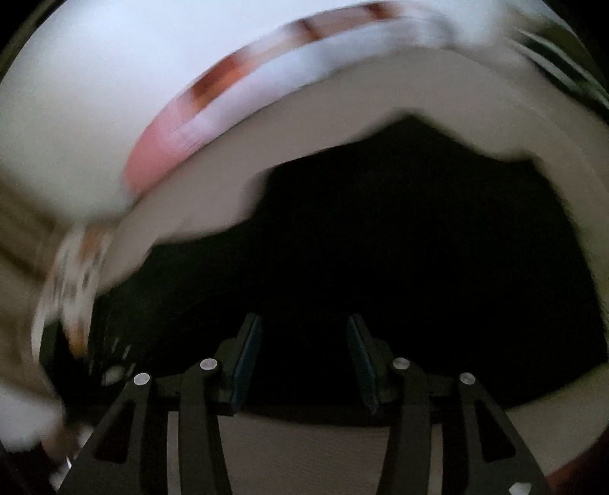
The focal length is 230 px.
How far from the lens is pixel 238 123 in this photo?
1.620 feet

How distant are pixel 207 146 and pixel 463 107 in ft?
1.888

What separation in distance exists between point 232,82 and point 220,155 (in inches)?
6.70

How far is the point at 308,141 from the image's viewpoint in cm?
33.2

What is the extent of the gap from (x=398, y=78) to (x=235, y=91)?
31.0cm

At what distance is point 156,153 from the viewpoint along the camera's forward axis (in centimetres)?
48.3

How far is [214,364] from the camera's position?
0.077 m

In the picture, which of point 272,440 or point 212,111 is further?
point 212,111

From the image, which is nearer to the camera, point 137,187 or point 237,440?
point 237,440

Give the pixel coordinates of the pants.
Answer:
(380,248)

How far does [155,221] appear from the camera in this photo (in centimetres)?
50.3

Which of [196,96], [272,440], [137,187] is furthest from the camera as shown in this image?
[137,187]

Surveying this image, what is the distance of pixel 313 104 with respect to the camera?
1.246ft

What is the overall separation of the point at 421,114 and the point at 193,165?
0.524m

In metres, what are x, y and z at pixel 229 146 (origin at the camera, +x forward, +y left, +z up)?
(0.460, 0.163, 0.247)

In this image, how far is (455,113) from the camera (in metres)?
0.226

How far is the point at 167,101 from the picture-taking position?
42.2 cm

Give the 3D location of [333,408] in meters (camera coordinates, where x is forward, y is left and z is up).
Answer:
(0.162, -0.025, -0.122)
